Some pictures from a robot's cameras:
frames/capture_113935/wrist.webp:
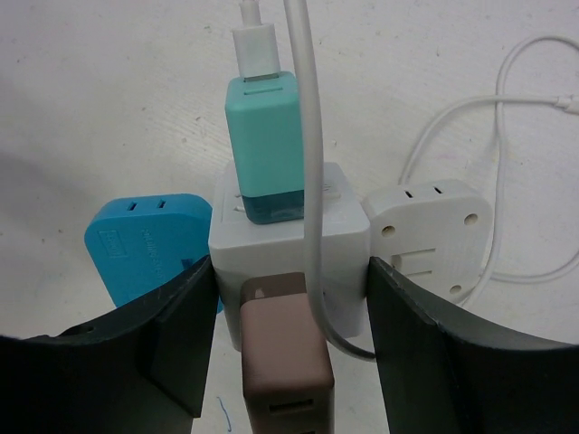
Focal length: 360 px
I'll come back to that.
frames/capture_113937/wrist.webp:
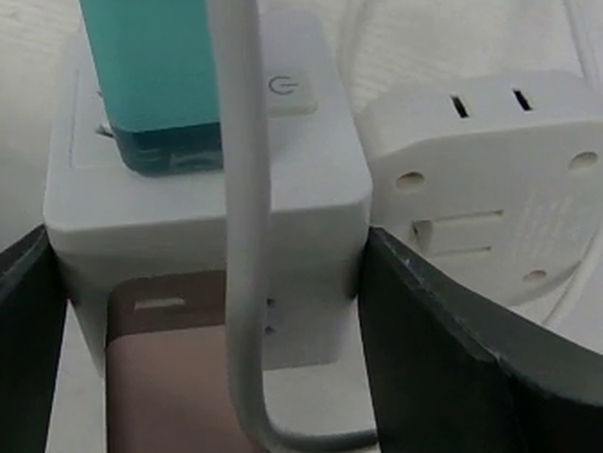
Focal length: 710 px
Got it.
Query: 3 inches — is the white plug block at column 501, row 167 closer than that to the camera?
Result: No.
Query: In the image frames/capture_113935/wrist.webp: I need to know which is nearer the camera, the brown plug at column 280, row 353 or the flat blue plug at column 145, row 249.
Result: The brown plug.
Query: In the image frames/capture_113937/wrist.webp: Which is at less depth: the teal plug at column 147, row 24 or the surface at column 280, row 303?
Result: The teal plug at column 147, row 24.
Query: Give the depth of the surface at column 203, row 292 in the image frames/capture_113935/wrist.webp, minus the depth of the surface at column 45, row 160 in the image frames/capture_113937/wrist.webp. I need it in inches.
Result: -4.3 inches.
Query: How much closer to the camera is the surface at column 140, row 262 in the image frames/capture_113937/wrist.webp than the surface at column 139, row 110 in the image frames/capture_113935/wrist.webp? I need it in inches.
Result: 5.5 inches.
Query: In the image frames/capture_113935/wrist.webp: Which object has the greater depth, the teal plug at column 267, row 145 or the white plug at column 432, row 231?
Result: The white plug.
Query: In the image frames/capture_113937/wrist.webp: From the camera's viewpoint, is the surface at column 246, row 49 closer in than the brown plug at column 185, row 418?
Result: Yes.
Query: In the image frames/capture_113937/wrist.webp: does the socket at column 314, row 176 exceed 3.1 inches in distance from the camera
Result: Yes.
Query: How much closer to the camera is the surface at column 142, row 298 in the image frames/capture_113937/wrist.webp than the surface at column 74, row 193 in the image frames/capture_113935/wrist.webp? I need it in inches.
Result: 5.5 inches.
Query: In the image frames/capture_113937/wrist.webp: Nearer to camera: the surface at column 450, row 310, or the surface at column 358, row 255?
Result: The surface at column 450, row 310.
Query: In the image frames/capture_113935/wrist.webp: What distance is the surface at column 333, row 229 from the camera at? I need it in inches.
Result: 4.9 inches.
